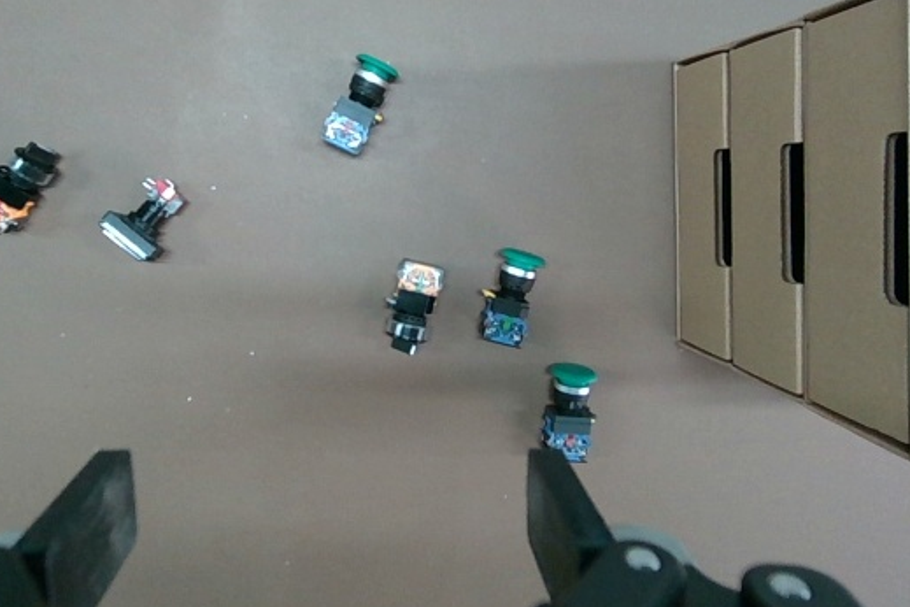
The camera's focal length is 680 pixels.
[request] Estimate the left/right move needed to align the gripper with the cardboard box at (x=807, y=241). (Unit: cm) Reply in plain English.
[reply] Laterally, the cardboard box lies away from the gripper tips by 28.0 centimetres right.
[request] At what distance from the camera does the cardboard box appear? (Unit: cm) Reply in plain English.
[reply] The estimated depth of the cardboard box from the camera is 41.3 centimetres.
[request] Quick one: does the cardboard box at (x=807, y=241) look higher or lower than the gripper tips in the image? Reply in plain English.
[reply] In the image, the cardboard box at (x=807, y=241) appears higher than the gripper tips.
